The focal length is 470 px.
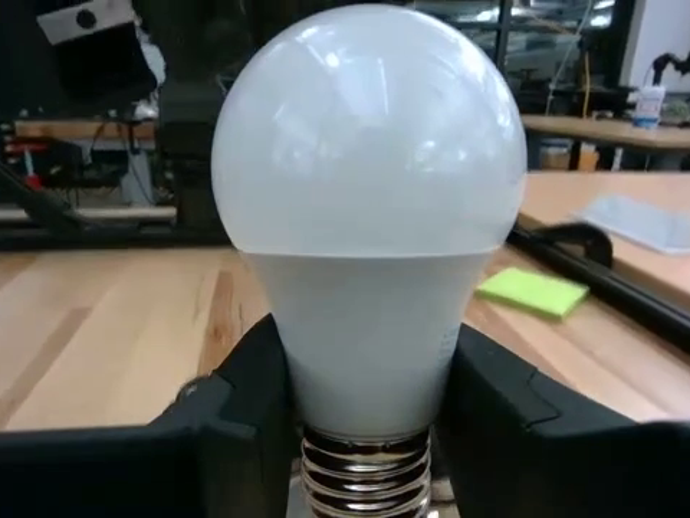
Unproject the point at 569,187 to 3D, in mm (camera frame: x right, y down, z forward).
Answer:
(408, -129, 861)

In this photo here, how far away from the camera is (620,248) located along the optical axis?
525mm

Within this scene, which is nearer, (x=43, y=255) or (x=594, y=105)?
(x=43, y=255)

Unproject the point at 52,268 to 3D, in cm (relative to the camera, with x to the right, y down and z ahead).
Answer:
(-27.6, 0.9, 43.5)

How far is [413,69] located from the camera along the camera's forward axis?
0.070m

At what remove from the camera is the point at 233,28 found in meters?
0.174

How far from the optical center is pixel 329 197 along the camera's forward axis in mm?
70

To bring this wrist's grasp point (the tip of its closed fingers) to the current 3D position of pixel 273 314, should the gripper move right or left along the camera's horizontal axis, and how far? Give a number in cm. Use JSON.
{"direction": "left", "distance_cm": 2.1}

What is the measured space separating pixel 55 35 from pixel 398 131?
15.8 cm

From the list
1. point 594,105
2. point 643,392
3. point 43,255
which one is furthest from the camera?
point 594,105

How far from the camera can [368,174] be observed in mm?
68

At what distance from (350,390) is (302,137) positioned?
0.043 metres

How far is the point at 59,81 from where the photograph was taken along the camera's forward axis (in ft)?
0.551

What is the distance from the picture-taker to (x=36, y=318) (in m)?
0.342

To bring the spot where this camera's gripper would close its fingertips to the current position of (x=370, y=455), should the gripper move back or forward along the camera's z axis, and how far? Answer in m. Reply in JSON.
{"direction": "back", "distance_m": 0.023}

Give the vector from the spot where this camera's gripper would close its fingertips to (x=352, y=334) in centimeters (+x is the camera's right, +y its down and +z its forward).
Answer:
(-0.7, -0.6, -3.2)

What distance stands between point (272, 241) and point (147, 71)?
0.513 ft

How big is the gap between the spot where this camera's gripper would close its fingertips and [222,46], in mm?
135

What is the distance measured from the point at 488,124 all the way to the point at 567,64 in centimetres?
478.2

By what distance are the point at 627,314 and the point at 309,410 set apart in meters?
0.373

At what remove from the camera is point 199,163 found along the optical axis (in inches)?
19.67

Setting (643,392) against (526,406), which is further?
(643,392)

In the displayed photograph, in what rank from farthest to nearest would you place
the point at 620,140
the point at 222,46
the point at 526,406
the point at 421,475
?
the point at 620,140 > the point at 222,46 > the point at 421,475 > the point at 526,406

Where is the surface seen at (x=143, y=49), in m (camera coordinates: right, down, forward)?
(-0.087, -0.090, 0.199)

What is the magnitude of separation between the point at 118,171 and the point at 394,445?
2.076 m

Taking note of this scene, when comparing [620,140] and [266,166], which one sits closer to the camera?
[266,166]

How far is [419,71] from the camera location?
7.0cm
